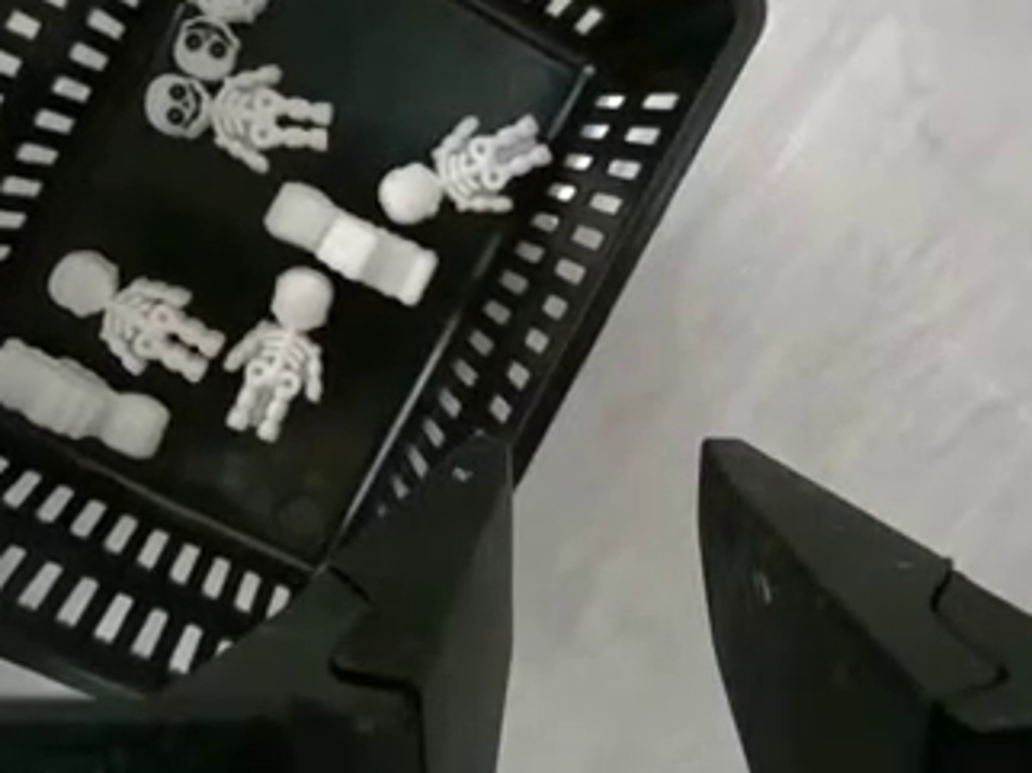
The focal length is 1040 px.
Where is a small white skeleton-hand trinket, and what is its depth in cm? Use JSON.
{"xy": [274, 354], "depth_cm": 20.9}
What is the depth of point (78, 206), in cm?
20.6
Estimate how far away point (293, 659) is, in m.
0.062
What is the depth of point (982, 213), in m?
0.242
